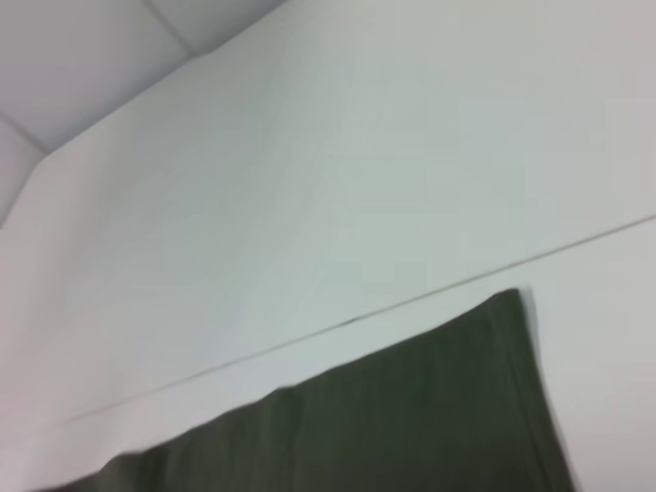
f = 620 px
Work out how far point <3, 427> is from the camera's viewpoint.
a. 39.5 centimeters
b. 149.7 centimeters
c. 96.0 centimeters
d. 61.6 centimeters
d. 61.6 centimeters
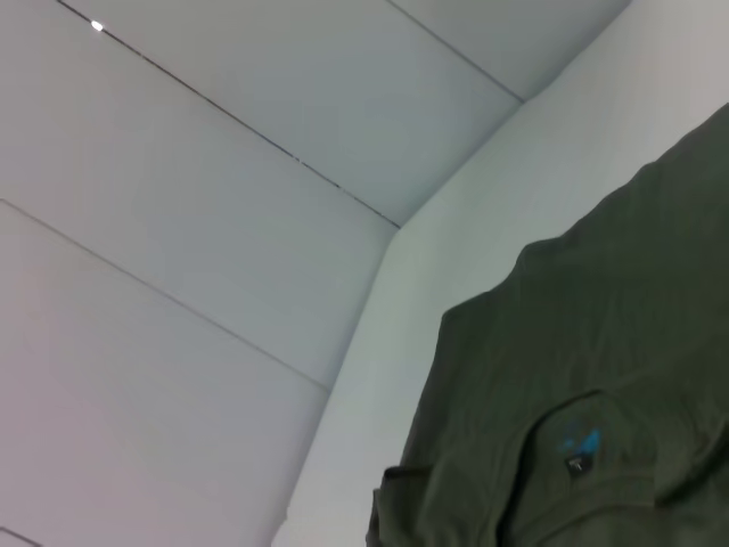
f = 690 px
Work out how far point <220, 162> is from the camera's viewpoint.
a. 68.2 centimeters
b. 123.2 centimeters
b. 123.2 centimeters
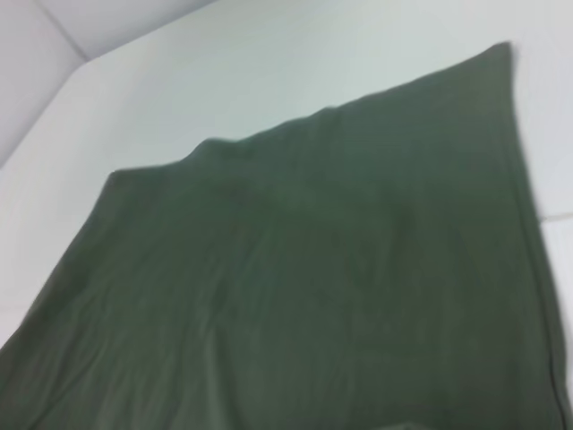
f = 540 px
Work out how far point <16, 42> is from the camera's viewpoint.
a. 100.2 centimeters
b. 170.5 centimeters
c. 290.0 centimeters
a. 100.2 centimeters
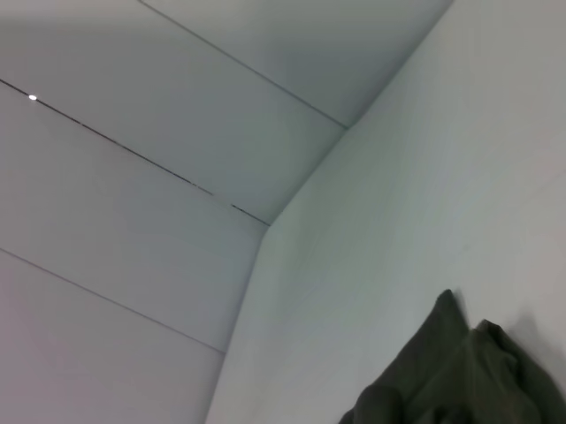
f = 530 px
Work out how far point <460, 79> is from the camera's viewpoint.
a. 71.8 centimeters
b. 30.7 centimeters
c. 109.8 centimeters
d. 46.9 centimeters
a. 71.8 centimeters
